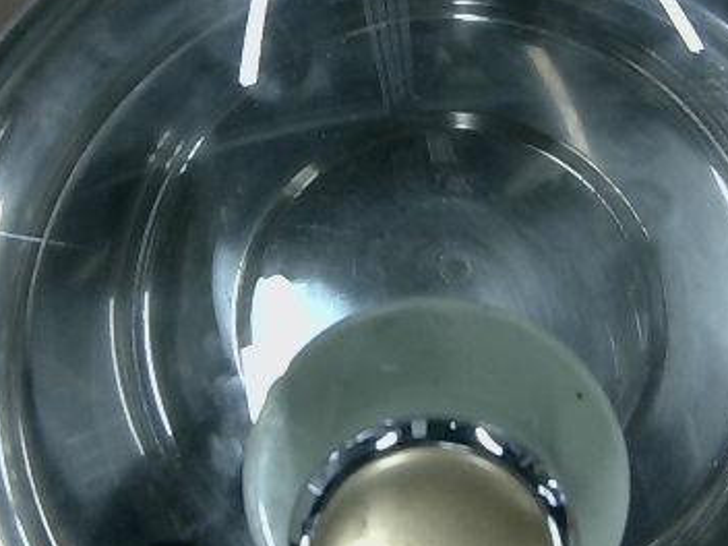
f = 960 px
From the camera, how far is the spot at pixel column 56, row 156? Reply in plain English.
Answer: Roughly 22cm.
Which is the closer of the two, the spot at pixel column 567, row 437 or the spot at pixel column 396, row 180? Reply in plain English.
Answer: It's the spot at pixel column 567, row 437.
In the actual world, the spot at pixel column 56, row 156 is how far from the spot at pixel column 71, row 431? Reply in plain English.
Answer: That's roughly 7cm.
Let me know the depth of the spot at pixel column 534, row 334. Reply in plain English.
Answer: The depth is 17cm.
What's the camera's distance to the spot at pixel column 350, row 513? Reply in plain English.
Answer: The camera is 15cm from the spot at pixel column 350, row 513.
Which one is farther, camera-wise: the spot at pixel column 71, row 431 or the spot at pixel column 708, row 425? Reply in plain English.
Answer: That's the spot at pixel column 708, row 425.
